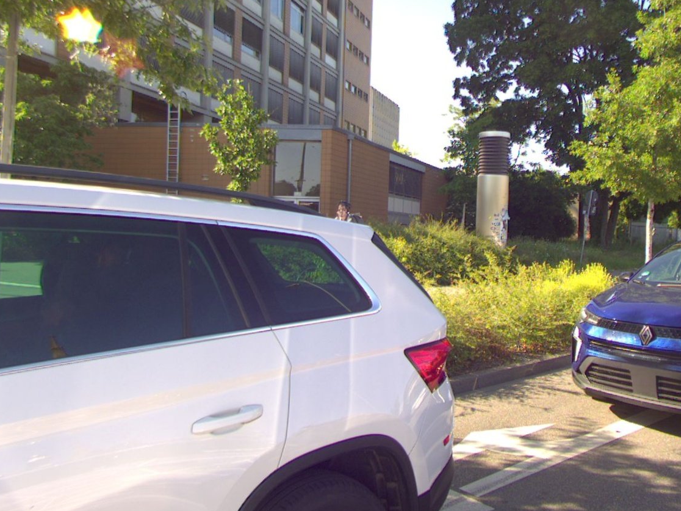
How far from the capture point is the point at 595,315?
199 inches

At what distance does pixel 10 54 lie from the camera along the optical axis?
14.6ft

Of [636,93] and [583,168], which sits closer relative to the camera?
[636,93]

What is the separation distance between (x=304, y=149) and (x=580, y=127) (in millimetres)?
14261

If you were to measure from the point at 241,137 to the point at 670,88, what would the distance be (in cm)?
1106

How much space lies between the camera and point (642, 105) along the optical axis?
11095 millimetres

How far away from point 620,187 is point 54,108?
17.9 meters

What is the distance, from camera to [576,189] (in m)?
29.4

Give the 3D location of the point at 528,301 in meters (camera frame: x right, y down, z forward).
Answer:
(2.44, 0.58, 7.78)

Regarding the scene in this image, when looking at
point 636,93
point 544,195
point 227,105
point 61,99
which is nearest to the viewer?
point 636,93

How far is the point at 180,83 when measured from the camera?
4496 mm

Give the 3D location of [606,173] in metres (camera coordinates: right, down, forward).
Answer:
(4.83, -1.43, 10.74)

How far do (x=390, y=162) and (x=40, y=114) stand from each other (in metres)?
15.0

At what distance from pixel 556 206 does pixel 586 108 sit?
101 ft

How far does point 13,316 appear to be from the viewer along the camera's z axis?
2854mm

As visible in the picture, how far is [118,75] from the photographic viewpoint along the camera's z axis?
4.85m

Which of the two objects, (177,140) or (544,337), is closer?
(544,337)

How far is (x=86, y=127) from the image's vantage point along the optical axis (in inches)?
858

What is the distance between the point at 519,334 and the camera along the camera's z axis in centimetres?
740

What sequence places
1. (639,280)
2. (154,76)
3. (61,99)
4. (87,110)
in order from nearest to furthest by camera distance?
(154,76)
(639,280)
(87,110)
(61,99)

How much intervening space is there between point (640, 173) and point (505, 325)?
248 inches

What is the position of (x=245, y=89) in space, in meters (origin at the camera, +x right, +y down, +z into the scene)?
(-0.78, -1.32, 5.01)

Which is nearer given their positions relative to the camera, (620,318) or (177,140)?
(620,318)
